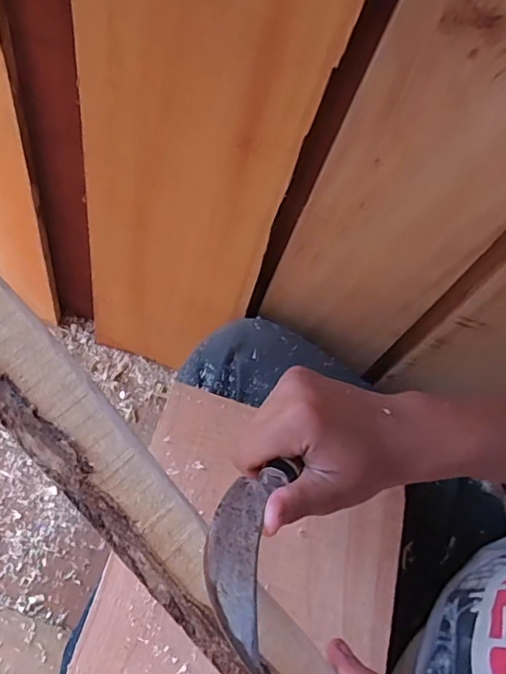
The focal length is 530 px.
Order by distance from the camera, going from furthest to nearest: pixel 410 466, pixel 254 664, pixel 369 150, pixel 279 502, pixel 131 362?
pixel 131 362 → pixel 369 150 → pixel 410 466 → pixel 279 502 → pixel 254 664

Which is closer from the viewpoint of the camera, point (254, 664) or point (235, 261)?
point (254, 664)

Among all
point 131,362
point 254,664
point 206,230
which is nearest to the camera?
point 254,664

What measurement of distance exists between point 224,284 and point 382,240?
145 millimetres

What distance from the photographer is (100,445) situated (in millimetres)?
215

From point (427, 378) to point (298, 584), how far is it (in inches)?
10.76

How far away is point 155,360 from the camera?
66.8cm

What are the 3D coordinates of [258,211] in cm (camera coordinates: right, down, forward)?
(-0.2, -9.2, 44.0)

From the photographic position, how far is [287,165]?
1.316 ft

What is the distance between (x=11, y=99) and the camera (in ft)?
1.341

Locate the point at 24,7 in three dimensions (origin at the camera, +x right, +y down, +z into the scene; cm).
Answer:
(-15.3, -21.1, 36.2)

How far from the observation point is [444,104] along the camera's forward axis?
35.1 cm

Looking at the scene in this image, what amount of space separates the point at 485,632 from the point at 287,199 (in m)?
0.321

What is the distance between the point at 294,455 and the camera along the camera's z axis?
11.12 inches

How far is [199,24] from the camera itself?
0.347 meters

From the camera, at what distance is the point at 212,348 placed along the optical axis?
49.2 centimetres

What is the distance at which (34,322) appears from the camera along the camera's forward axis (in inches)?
8.64

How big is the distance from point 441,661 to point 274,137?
0.376 m

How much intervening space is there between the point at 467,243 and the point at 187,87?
224 millimetres

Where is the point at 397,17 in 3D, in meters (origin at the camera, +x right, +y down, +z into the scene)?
(0.068, -0.158, 0.319)

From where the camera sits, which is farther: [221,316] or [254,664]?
[221,316]

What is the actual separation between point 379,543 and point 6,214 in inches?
17.59

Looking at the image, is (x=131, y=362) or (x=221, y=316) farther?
(x=131, y=362)
